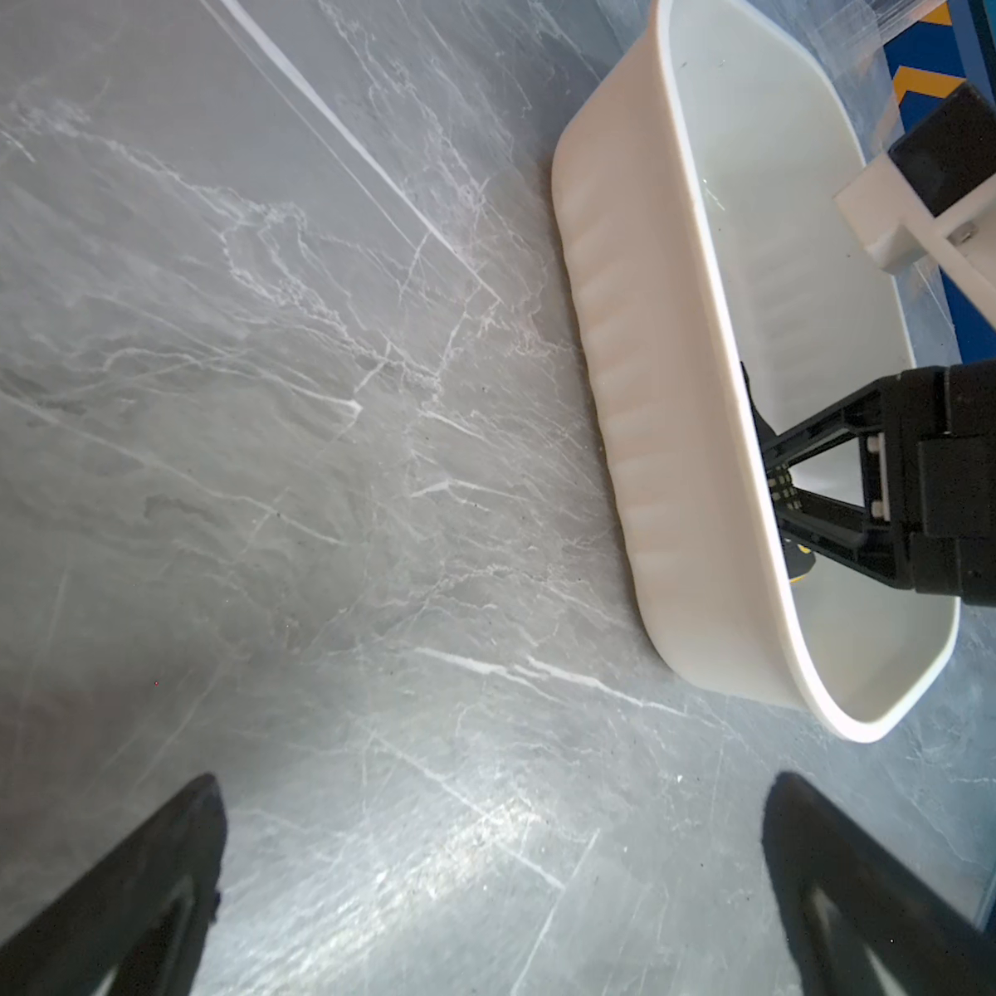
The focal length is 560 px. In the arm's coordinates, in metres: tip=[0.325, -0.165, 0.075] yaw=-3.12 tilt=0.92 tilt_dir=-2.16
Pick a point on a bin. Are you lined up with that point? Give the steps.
Bin: pixel (636, 387)
Spot straight below the gripper: (367, 750)
Gap right in the image ≈ 0.078 m
Gap up in the image ≈ 0.104 m
Image right, in the arm's axes = (cos(yaw), sin(yaw)) = (cos(-3.12), sin(-3.12)) = (-1.000, -0.022)
Image up, in the arm's axes = (-sin(yaw), cos(yaw)) = (0.022, -1.000)
Move = gap right · image right + gap up · image up = 0.078 · (-1.000, -0.022) + 0.104 · (0.022, -1.000) = (-0.076, -0.106) m
Goal = tip + move = (0.325, -0.165) + (-0.076, -0.106) = (0.249, -0.271) m
Distance to move = √((-0.076)² + (-0.106)²) = 0.130 m
Lined up (within 0.02 m)? 0.130 ≥ 0.02, so no
